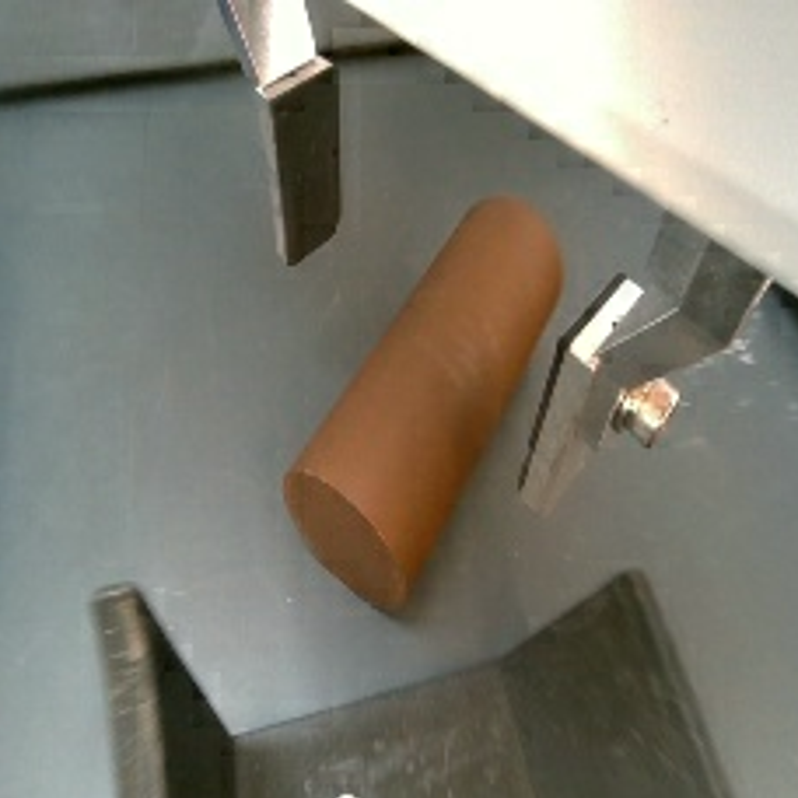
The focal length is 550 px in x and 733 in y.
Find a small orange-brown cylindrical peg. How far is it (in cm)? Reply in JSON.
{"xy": [376, 491], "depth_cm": 13.1}
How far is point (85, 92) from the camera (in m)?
0.276
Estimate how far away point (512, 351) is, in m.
0.162
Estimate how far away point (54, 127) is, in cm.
26.2
